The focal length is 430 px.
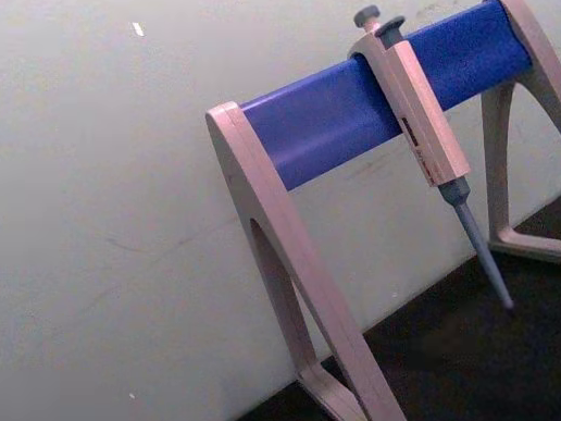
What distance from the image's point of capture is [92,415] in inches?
14.69

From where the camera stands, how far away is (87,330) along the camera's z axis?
0.360 metres

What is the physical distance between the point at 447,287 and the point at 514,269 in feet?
0.175

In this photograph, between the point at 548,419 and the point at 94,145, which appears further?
the point at 94,145

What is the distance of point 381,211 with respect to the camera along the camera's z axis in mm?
437

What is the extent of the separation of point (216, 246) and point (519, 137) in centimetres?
34.7

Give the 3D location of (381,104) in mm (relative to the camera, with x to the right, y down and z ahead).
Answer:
(52, -54, 221)

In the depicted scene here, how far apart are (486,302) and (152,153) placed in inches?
11.18

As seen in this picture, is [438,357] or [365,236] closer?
[438,357]

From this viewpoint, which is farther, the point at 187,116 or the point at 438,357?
the point at 187,116

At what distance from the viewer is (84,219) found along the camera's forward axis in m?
0.344

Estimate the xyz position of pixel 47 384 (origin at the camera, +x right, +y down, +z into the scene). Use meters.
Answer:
(-0.197, 0.147, 0.355)

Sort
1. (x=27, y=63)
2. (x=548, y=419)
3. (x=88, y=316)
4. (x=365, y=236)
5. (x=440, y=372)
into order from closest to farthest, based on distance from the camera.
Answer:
(x=548, y=419) < (x=440, y=372) < (x=27, y=63) < (x=88, y=316) < (x=365, y=236)

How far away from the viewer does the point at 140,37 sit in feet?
1.100

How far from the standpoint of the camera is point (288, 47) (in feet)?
1.243

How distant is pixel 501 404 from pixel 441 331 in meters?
0.075

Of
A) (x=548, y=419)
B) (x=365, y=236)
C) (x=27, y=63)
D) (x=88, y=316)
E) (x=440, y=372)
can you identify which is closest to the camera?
(x=548, y=419)

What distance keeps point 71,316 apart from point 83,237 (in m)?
0.068

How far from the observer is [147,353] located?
381mm

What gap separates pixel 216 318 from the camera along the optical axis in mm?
398

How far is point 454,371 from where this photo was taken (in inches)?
10.83

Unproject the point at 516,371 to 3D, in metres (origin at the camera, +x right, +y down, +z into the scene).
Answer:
(0.138, 0.094, 0.252)

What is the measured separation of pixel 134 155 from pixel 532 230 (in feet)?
1.152
